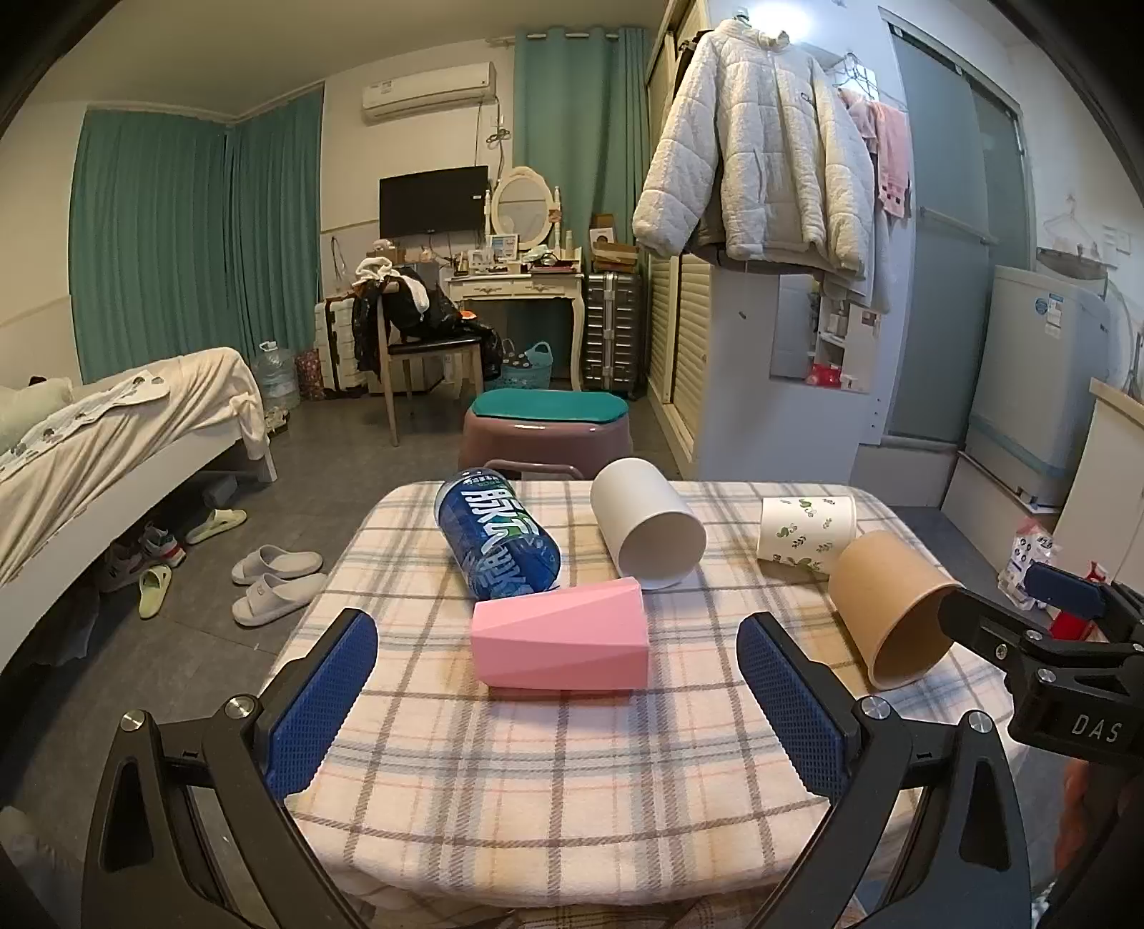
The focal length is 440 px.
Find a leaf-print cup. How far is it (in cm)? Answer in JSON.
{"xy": [806, 533], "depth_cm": 30.6}
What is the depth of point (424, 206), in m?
2.251
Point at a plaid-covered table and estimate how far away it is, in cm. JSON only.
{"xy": [573, 772], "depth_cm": 19.6}
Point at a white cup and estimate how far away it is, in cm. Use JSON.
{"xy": [648, 533], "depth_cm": 30.5}
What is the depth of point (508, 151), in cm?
210.4
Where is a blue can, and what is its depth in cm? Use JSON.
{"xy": [497, 540], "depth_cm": 27.6}
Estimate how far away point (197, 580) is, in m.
1.000
